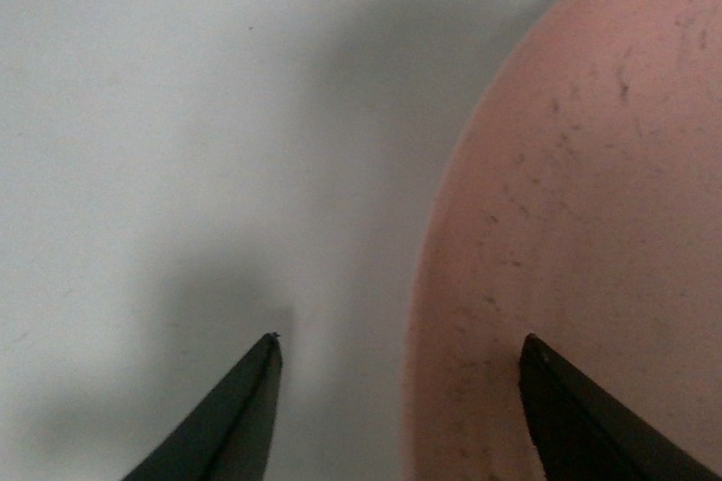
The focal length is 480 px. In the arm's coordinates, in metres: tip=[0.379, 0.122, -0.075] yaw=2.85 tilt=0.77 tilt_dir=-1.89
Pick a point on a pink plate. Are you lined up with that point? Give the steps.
Pink plate: pixel (580, 229)
Going straight down, the gripper lands at: (383, 339)
Offset right in the picture: about 0.043 m
Offset up in the picture: about 0.026 m
Picture right, in the arm's axes = (cos(yaw), sin(yaw)) = (cos(2.85), sin(2.85)) = (-0.958, 0.287)
Picture up, in the arm's axes = (-sin(yaw), cos(yaw)) = (-0.287, -0.958)
Move = offset right * picture right + offset up * picture up = 0.043 * (-0.958, 0.287) + 0.026 * (-0.287, -0.958) = (-0.049, -0.013) m
Target = tip + move = (0.379, 0.122) + (-0.049, -0.013) = (0.330, 0.109) m
Distance to move = sqrt((-0.049)^2 + (-0.013)^2) = 0.051 m
Lined up (within 0.02 m)? 0.051 >= 0.02, so no
